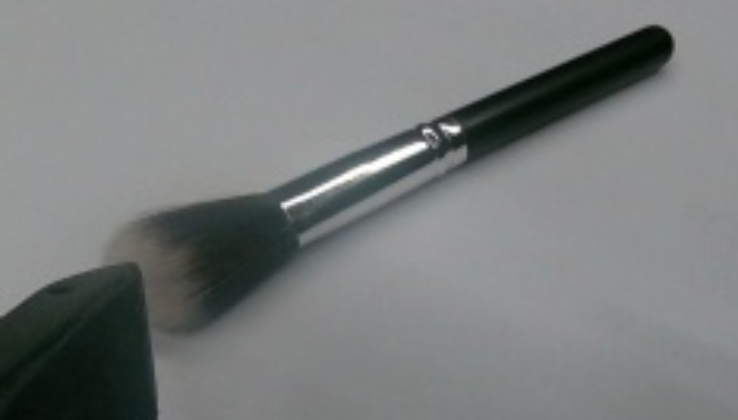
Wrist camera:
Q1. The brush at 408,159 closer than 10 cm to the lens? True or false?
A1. false

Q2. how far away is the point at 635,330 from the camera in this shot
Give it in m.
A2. I'd estimate 0.132 m.

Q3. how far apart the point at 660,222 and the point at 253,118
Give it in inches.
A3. I get 4.0 in.

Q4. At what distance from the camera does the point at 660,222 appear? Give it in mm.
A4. I'd say 152 mm.

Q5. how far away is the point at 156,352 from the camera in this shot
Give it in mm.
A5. The camera is 132 mm from the point at 156,352.

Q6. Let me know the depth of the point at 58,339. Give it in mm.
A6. Roughly 72 mm from the viewpoint.

